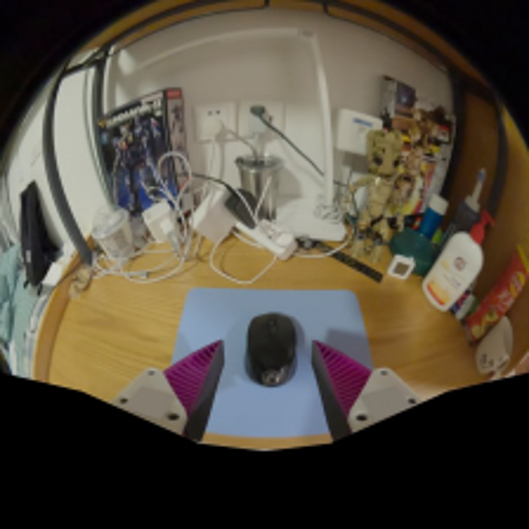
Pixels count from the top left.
distance camera the small dark mouse at (270, 343) 21.3 cm
Any idea how wide the small dark mouse at (270, 343) is? 5.1 cm
